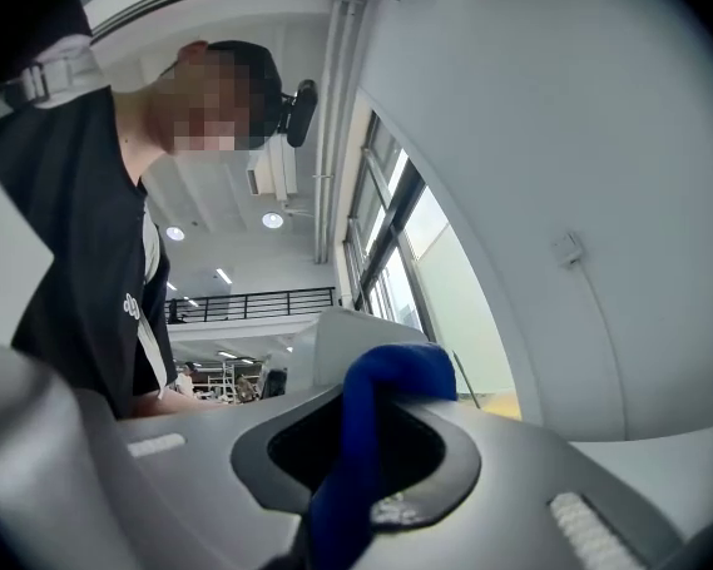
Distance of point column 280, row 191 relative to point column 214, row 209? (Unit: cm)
197.1 cm
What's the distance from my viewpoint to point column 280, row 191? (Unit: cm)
391.7 cm
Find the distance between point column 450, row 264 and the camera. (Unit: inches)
51.8 in
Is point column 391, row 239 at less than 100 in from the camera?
yes
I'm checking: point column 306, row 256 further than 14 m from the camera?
no
